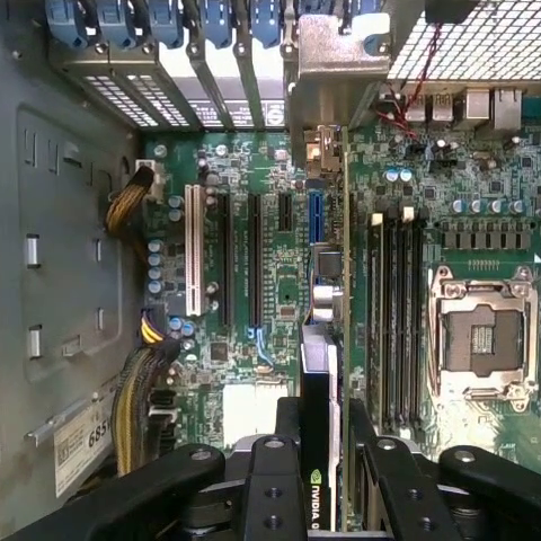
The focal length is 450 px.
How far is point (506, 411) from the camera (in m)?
0.308
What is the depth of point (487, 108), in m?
0.272
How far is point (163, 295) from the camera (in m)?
0.301
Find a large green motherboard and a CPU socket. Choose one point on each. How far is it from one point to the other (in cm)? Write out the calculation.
Large green motherboard: at (480, 203), depth ≈ 29.5 cm
CPU socket: at (482, 320), depth ≈ 30.3 cm
Difference across the image ≈ 7.9 cm
Depth difference = 30.3 - 29.5 = 0.8 cm
Total distance = √(difference across the image² + depth difference²) = √(7.9² + 0.8²) = 7.9 cm
